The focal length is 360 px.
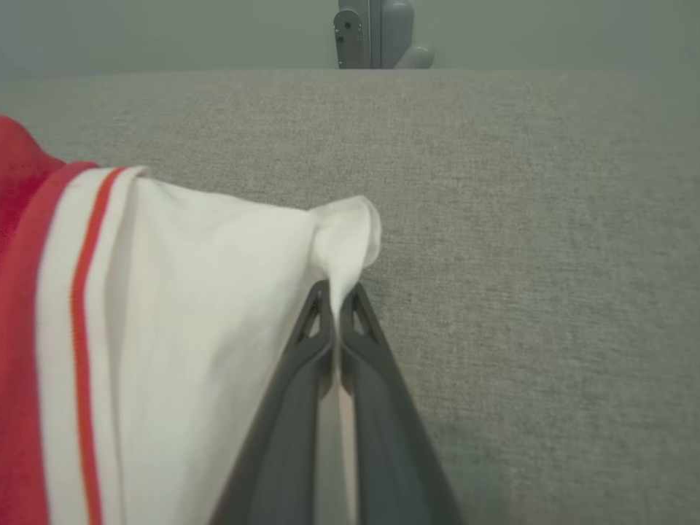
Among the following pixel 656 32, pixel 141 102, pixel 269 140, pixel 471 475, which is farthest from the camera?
pixel 656 32

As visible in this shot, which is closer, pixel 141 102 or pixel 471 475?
pixel 471 475

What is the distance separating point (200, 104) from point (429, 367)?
0.19m

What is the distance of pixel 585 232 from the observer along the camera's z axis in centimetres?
14.2

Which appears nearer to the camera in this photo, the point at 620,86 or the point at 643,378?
the point at 643,378

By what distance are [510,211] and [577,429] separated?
0.263 ft

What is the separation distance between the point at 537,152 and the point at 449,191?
47mm

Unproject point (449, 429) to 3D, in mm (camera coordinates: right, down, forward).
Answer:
(30, 50, 110)

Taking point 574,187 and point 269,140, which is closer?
point 574,187

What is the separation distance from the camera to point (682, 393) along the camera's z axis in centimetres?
11.3

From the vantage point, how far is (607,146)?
16.5 cm

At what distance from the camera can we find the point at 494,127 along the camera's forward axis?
0.18 m

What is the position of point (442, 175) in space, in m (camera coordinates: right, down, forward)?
(0.041, -0.038, 0.160)

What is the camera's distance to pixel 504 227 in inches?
5.69

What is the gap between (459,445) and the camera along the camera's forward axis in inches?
4.24

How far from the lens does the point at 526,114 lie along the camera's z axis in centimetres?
18.0

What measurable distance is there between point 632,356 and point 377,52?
0.50 metres

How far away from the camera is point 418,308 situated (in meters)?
0.13

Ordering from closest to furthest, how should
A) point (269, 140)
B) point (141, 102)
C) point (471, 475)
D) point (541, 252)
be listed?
point (471, 475) → point (541, 252) → point (269, 140) → point (141, 102)

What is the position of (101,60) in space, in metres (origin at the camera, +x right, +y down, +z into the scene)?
(-0.398, -0.325, 0.535)

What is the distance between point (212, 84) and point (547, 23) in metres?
0.44

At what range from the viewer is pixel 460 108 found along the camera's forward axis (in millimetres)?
186

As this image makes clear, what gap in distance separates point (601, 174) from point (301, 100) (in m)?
0.15
